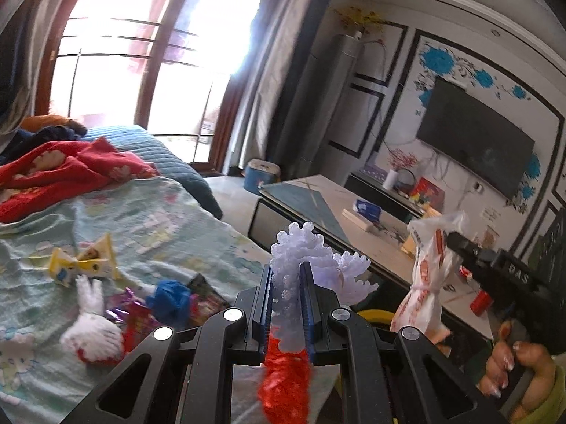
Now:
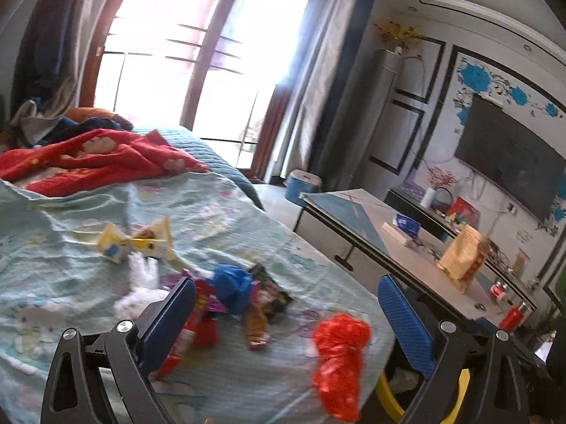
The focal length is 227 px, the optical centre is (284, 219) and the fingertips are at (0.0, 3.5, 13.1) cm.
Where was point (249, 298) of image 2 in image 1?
[189, 313]
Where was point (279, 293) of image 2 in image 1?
[221, 304]
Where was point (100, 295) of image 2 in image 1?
[57, 321]
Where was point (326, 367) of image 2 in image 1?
[268, 381]
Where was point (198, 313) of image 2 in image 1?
[138, 336]
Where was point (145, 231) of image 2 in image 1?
[89, 250]
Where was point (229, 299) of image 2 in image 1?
[168, 316]
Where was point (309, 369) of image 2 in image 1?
[256, 381]
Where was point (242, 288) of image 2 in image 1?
[180, 304]
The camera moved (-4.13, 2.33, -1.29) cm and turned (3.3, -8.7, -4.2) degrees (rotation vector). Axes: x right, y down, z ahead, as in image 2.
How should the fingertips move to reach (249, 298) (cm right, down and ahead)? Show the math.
Same point in image 1: (189, 313)
Lens distortion: too large to triangulate
Depth by eye ~ 24.4 cm
Right of the camera ~ -4.0 cm
Down from the camera ~ 9.0 cm
From the fingertips = (right, down, depth) - fingertips = (-4.0, 9.0, 24.4) - (0.0, 3.5, 13.1) = (-4.0, 5.5, 11.3) cm
Would closing now pinch that exact spot? no
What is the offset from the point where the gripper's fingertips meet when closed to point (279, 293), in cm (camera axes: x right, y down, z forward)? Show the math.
Same point in image 1: (221, 304)
Lens distortion: too large to triangulate
Depth by eye ~ 28.2 cm
Right of the camera ~ -0.7 cm
Down from the camera ~ 9.6 cm
From the fingertips = (right, down, depth) - fingertips = (-0.7, 9.6, 28.2) - (0.0, 3.5, 13.1) = (-0.7, 6.1, 15.1) cm
Would closing now pinch that exact spot? no
